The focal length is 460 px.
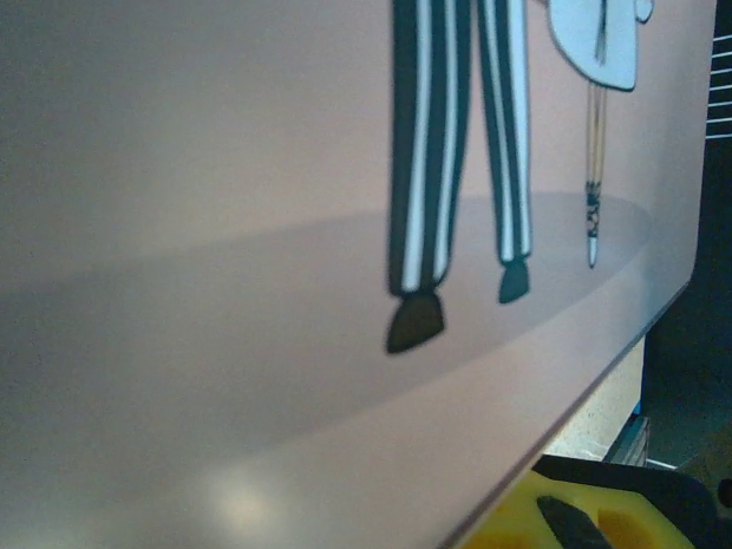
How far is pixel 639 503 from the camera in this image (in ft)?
0.278

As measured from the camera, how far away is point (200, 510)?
27 millimetres

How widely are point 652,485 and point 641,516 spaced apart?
14 mm

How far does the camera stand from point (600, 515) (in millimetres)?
81

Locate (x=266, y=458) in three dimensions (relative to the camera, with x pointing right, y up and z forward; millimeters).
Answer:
(-6, -12, 30)

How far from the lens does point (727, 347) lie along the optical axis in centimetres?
55.5

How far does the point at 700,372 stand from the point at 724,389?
29mm

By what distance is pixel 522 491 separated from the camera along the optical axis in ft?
0.206

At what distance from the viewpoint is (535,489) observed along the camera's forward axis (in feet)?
0.208

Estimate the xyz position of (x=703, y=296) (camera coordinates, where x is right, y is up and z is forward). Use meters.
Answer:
(0.419, -0.028, 0.565)

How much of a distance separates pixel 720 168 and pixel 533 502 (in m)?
0.643

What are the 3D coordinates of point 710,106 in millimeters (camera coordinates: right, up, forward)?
(409, 199, 538)

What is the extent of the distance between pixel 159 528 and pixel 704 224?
68.3cm

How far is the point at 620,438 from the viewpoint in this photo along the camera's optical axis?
528 mm

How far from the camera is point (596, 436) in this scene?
16.54 inches

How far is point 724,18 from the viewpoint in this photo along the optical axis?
0.520 meters

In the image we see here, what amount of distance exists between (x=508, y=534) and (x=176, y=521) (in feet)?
0.148
